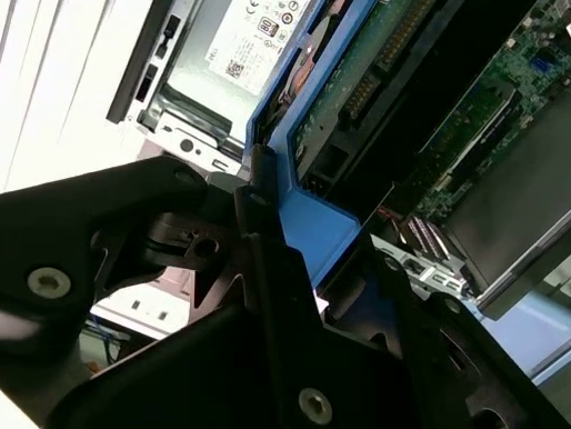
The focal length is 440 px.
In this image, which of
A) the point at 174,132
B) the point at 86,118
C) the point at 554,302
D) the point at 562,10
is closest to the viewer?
the point at 174,132

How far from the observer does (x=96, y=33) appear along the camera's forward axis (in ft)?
1.398

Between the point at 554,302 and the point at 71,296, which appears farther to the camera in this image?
the point at 554,302

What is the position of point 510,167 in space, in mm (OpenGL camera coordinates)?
(231, 48, -458)

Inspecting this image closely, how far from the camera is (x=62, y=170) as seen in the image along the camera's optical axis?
1.631ft

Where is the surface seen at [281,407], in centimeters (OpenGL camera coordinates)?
(-0.1, -2.8, -6.3)

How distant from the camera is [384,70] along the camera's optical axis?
0.423 ft

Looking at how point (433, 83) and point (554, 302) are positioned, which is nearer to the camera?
point (433, 83)

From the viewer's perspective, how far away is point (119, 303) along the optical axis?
0.596 m

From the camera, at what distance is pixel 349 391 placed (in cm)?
7.2

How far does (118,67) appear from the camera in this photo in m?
0.282

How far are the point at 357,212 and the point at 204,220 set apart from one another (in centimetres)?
5.6

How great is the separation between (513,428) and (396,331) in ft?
0.105

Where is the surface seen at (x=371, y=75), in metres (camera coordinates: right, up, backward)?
(0.025, 0.041, -0.130)

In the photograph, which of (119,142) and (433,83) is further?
(119,142)

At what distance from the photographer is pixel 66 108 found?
46.2 cm

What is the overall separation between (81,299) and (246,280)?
0.033 m

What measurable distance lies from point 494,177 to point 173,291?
16.02 inches

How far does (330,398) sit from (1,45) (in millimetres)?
505

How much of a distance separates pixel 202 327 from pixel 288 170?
73mm

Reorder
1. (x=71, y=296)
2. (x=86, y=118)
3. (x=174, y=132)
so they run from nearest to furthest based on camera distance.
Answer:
(x=71, y=296)
(x=174, y=132)
(x=86, y=118)

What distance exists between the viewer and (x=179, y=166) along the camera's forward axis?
111 mm

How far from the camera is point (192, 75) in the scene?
0.966 ft
